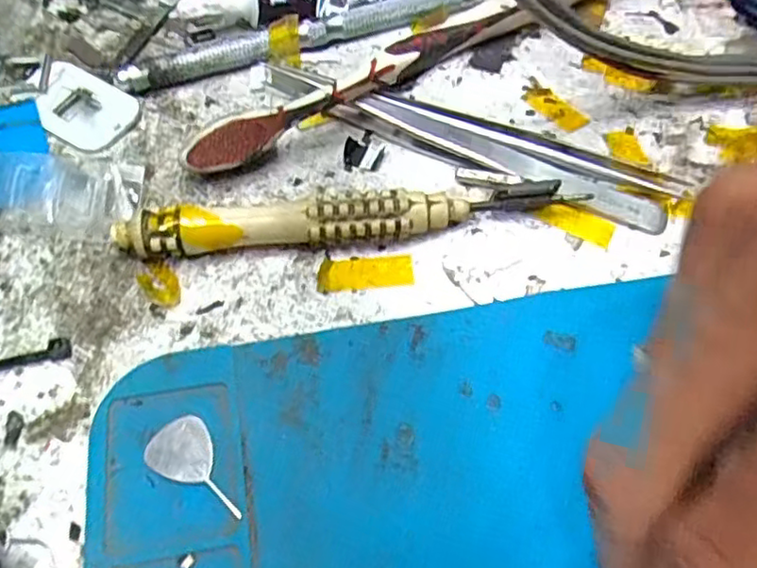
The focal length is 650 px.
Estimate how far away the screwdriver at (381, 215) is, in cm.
17.8
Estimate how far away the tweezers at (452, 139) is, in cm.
19.9
